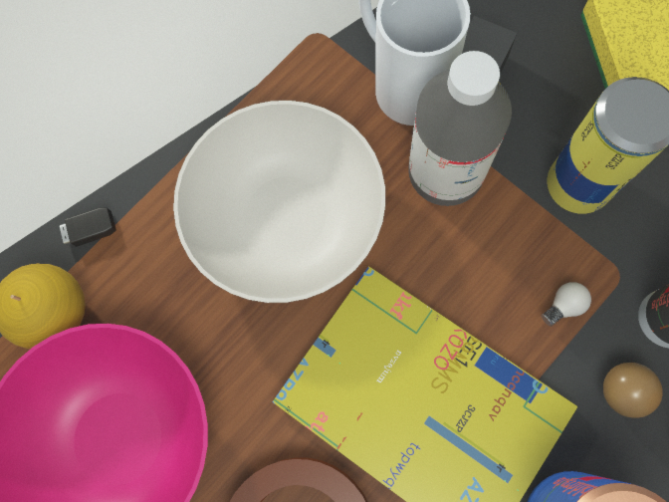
(1) What distance separates the can @ (613,143) from the camera? Answer in millimetres.
Solution: roughly 422mm
(2) What distance separates the book @ (423,400) from the camera? Answer in millimetres.
Solution: roughly 504mm
(3) What distance separates the plug @ (88,227) from the camera? Answer in millimetres.
Solution: roughly 552mm
(4) What distance separates the point at (479,496) from the camera? Answer in millimetres.
Solution: roughly 485mm
(5) What distance separates the bottle @ (458,129) from the camera? Answer in millimetres.
Solution: roughly 433mm
